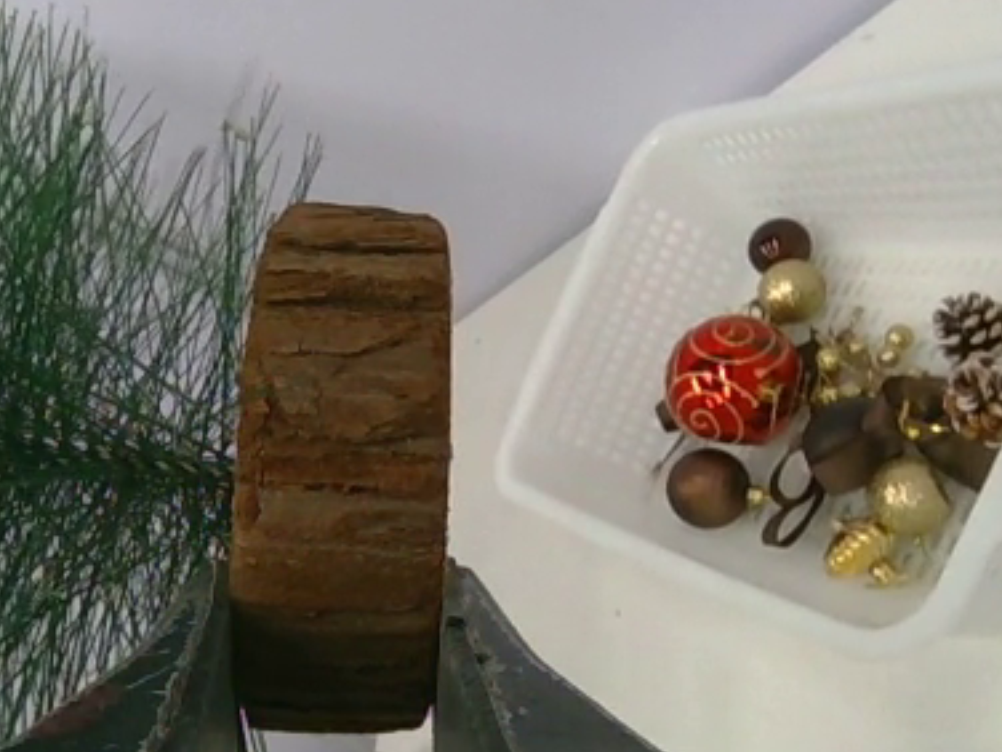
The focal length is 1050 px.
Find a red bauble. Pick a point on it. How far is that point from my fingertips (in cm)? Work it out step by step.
Where the fingertips would meet: at (346, 590), depth ≈ 14.9 cm
Red bauble: at (736, 372), depth ≈ 57.4 cm
Ahead = object depth − fingertip depth = 57.4 − 14.9 = 42.5 cm
Right of the fingertips ≈ 20.4 cm
Down from the fingertips ≈ -6.2 cm
Total distance = √(ahead² + right² + down²) = √(42.5² + 20.4² + (-6.2)²) = 47.5 cm
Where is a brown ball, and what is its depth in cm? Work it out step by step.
Pixel: (707, 486)
Edge pixels: (667, 489), (750, 489)
Size in pixels = 750 − 667 = 83 px
Real size ≈ 4.6 cm
Distance from the camera = focal length × real size ÷ size in pixels = 1050 × 4.6 ÷ 83 = 58.2 cm
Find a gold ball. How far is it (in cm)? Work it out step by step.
Pixel: (910, 505)
Edge pixels: (910, 460), (910, 534)
Size in pixels = 534 − 460 = 74 px
Real size ≈ 3.5 cm
Distance from the camera = focal length × real size ÷ size in pixels = 1050 × 3.5 ÷ 74 = 49.7 cm
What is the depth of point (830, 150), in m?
0.57
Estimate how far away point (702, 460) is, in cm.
60.5
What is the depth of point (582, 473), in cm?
68.4
